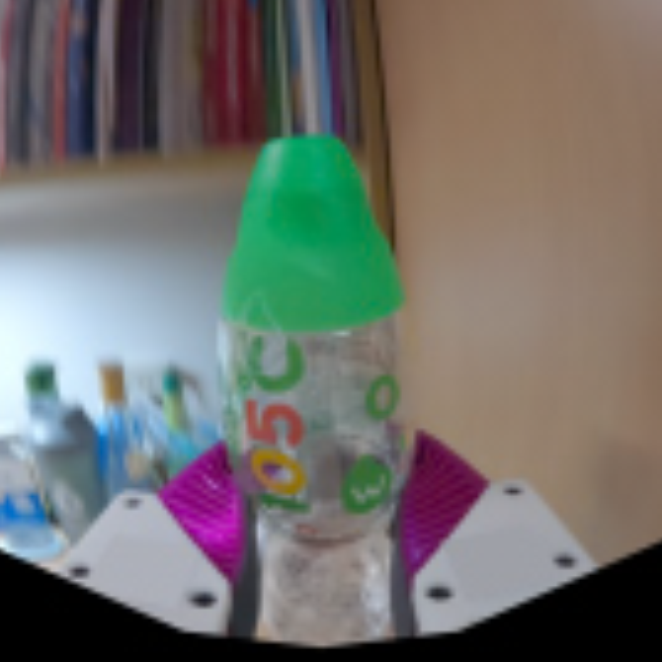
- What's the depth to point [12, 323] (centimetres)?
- 60.5 centimetres
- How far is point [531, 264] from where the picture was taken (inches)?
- 8.6 inches
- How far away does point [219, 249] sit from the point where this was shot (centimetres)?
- 71.4 centimetres
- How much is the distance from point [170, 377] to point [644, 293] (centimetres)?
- 46.0 centimetres
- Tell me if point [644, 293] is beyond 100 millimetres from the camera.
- yes
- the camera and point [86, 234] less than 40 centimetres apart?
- no
